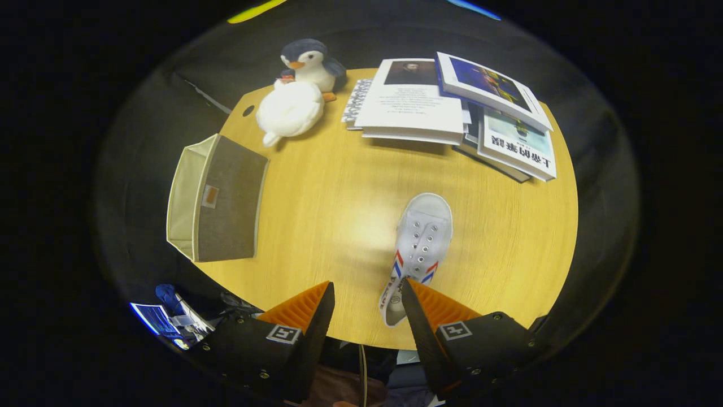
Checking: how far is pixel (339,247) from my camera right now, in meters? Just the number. 0.328
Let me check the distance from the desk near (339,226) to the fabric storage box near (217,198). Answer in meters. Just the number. 0.251
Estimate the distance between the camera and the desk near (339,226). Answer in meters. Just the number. 0.334
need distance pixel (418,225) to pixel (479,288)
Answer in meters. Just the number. 0.192
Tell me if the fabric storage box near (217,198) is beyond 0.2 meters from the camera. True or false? True.
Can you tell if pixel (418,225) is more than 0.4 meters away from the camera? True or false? False.
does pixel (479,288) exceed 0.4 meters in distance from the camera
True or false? False.
